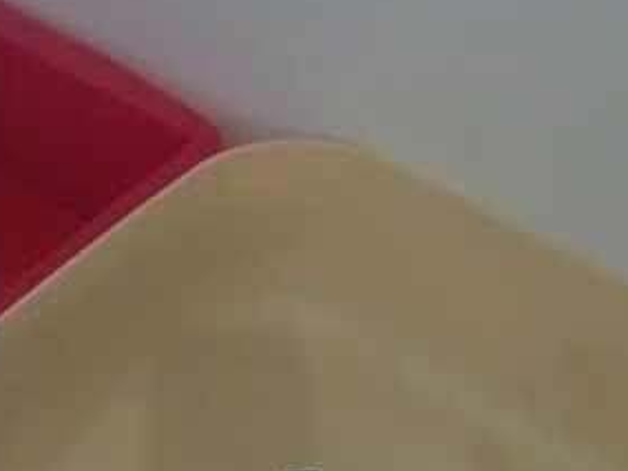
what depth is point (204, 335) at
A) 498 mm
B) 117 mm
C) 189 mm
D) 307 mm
D
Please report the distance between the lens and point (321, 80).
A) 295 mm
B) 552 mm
A
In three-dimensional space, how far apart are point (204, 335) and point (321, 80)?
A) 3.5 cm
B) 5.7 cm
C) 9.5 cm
C
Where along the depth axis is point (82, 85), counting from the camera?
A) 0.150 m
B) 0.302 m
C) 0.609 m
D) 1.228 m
B
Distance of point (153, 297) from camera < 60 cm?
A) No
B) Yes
B
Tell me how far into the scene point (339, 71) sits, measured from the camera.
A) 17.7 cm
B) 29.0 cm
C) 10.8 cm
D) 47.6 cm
B
